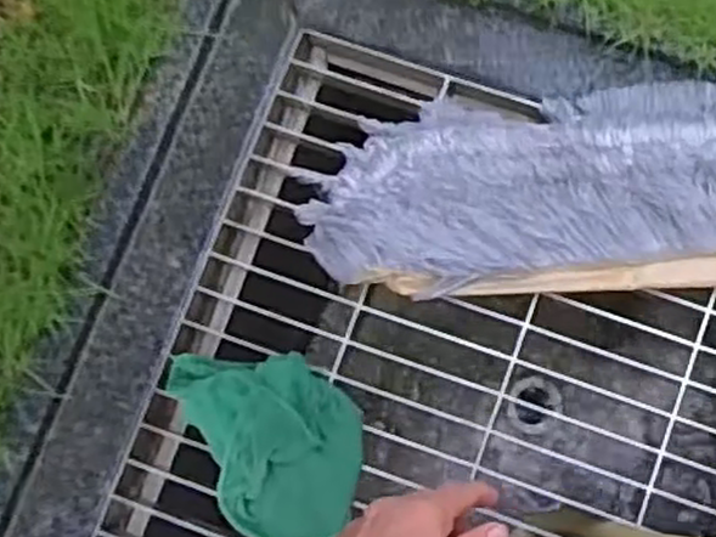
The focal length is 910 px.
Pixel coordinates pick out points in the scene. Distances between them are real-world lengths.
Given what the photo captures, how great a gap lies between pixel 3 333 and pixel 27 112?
19.1cm

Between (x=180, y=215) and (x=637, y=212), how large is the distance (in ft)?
1.391

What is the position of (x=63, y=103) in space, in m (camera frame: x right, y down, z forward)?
(-0.249, -0.142, 0.875)

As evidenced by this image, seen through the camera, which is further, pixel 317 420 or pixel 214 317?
pixel 214 317

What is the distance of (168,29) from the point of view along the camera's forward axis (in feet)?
2.926

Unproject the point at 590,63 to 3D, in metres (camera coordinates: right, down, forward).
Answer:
(0.210, -0.185, 0.810)

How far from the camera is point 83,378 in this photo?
2.865ft

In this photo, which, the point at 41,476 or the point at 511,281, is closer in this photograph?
the point at 511,281

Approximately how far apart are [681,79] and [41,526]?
69.3 cm

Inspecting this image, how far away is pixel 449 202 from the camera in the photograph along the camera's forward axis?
785 millimetres

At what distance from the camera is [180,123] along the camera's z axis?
0.900 metres

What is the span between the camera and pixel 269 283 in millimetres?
908

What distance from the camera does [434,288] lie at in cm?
78.3

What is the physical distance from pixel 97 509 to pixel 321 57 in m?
0.459

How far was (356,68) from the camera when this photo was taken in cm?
89.3

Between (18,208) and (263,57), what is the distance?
0.253 meters

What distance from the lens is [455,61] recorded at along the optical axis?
33.92 inches

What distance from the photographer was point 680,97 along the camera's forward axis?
0.785 meters

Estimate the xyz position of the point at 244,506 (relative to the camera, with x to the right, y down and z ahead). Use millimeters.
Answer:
(-93, 203, 793)

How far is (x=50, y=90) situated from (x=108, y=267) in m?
0.161
